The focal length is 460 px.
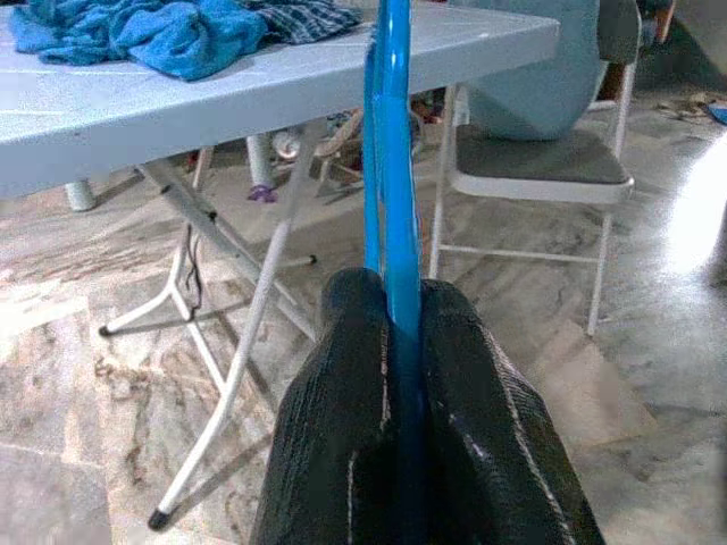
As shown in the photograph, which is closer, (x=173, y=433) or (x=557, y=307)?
(x=173, y=433)

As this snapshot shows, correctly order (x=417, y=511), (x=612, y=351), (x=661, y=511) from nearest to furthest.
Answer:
(x=417, y=511) → (x=661, y=511) → (x=612, y=351)

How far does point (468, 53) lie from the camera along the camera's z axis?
19.77 inches

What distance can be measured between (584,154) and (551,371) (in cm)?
50.2

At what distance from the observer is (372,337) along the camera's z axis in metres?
0.07

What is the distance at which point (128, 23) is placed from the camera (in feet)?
1.40

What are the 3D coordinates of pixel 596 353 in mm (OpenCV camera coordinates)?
(558, 194, 1099)

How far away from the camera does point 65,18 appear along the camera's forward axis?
460mm

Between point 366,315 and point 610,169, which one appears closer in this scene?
point 366,315

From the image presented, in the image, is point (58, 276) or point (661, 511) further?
point (58, 276)

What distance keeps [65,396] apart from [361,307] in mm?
1163

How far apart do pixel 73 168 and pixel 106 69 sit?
152mm

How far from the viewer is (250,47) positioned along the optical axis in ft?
1.54

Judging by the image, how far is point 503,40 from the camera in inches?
20.71

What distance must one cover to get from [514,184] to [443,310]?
92.9cm

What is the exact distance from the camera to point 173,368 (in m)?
1.05

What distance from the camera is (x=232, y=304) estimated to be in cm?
119.2

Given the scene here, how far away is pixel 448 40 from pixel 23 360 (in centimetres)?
117.2

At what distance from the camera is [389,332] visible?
76 millimetres

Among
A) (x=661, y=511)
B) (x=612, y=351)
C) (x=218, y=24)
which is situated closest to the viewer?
(x=218, y=24)

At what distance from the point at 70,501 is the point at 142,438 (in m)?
0.15

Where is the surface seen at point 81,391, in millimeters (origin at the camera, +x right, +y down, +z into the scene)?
(-629, 261, 1013)

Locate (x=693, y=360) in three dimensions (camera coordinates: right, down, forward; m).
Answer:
(0.792, 0.210, 1.097)
